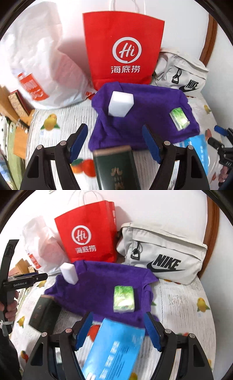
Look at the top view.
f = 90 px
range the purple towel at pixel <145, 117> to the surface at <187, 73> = 9.9 inches
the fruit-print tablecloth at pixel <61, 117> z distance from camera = 10.2 inches
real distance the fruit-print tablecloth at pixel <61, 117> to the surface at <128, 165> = 9.8 inches
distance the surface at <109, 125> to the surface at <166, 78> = 11.0 inches
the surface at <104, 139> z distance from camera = 7.9 inches
